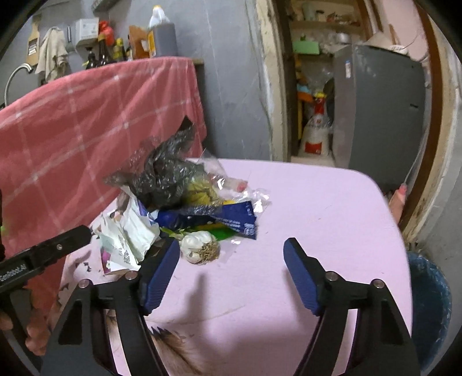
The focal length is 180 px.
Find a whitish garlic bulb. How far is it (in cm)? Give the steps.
Pixel: (199, 246)
Edges: (196, 231), (203, 264)
Apparent size = √((203 − 196)² + (264 − 231)²) = 34 px
Physical size ≈ 3.3 cm
Distance from the camera = focal length × physical size / apparent size = 180 × 3.3 / 34 = 17.5 cm
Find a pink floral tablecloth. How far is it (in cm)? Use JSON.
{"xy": [303, 217], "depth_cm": 19.2}
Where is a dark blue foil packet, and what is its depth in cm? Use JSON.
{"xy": [208, 220], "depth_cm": 18.1}
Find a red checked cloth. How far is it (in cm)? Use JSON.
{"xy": [87, 116], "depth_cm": 20.7}
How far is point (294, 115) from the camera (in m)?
1.168
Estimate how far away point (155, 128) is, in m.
0.365
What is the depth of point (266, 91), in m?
0.476
